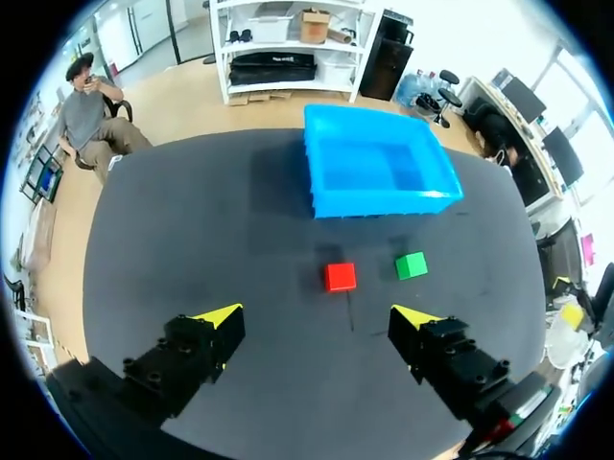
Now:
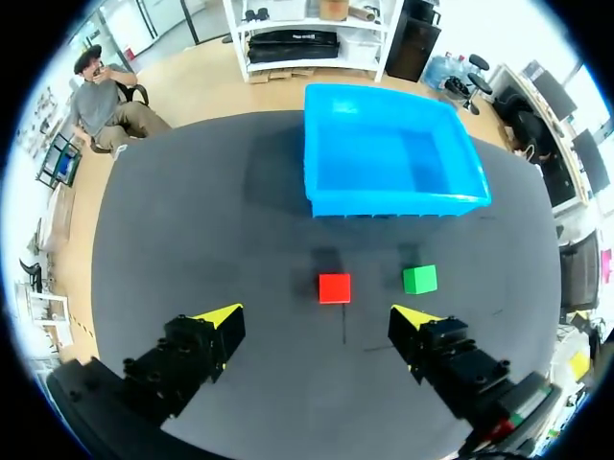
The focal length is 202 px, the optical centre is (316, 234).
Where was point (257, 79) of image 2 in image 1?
[237, 101]
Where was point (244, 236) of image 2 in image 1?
[251, 237]
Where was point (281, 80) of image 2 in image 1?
[260, 103]
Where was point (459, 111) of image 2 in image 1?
[430, 126]
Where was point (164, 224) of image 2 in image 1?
[168, 229]
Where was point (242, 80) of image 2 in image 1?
[222, 101]
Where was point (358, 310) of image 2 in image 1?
[361, 296]
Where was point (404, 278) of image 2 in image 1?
[397, 266]
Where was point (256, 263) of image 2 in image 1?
[265, 261]
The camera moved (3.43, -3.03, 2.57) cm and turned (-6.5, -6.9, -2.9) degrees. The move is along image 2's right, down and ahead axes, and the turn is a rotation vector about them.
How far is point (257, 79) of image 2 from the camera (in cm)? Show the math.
In image 1: (237, 101)
Lens distortion: too large to triangulate
Estimated depth ≈ 124.1 cm
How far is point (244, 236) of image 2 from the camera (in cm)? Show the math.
In image 1: (251, 237)
Lens distortion: small
Corrected for the turn = (251, 237) rotated by (6.5, 6.9, 2.9) degrees = (277, 212)
Disparity in x = 277 - 244 = 33 px
Pixels from centre = 277 - 316 = -39 px
Depth = (focal length * move right - pixels from centre * move ahead) / disparity = (202 * 3.43 - (-39) * 2.57) / 33 = (692.86 - (-100.23)) / 33 = 793.09 / 33 = 24.0 cm
